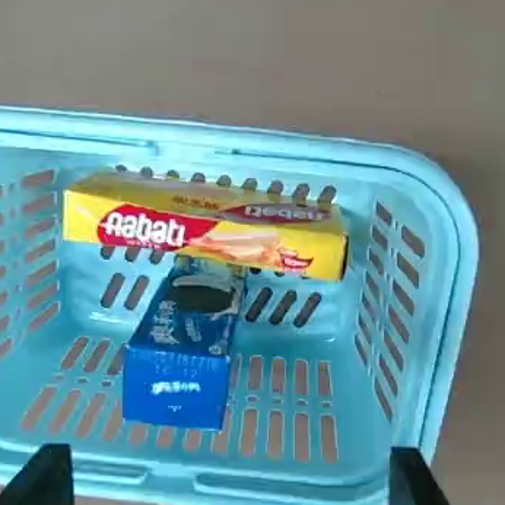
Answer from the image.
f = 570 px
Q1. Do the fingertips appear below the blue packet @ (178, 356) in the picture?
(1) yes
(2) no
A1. 1

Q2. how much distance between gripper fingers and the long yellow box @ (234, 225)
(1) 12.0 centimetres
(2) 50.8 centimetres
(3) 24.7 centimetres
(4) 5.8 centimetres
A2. 3

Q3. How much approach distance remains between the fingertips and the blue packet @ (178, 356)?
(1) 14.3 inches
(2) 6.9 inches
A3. 2

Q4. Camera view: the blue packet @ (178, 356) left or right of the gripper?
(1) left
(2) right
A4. 1

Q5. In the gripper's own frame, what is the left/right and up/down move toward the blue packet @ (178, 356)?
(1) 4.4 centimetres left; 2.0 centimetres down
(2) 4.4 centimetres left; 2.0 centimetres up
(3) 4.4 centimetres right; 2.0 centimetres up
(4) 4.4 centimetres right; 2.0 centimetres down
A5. 1

